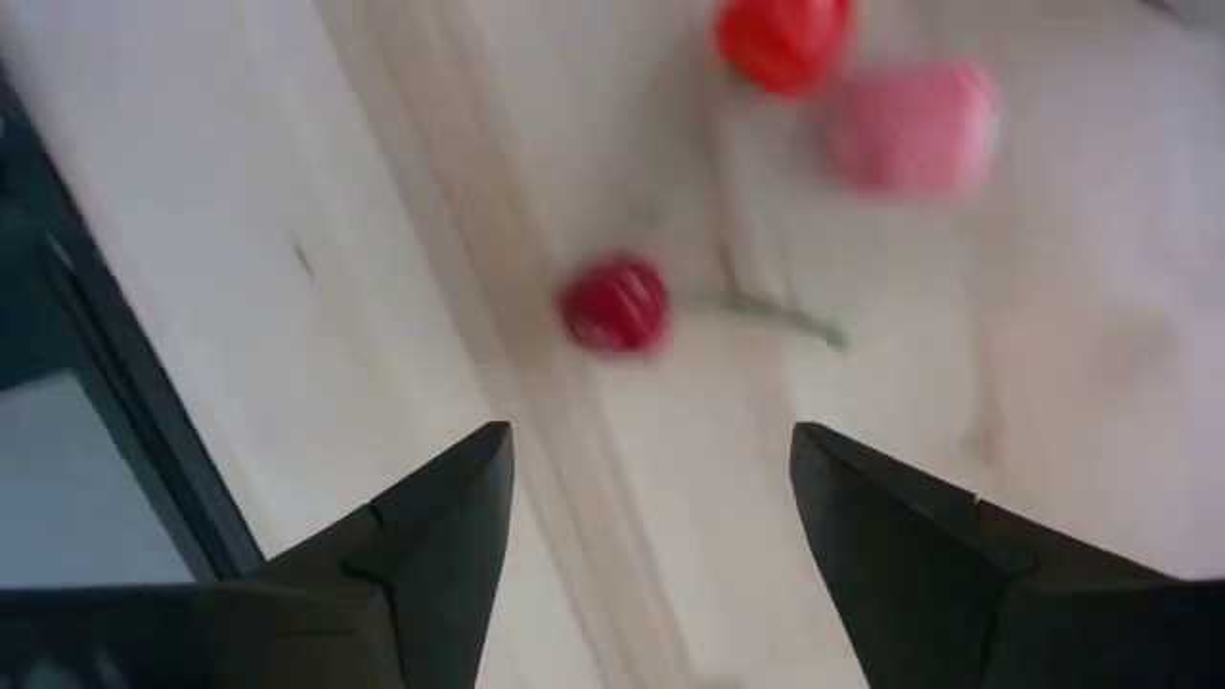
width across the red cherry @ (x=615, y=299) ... 23 millimetres
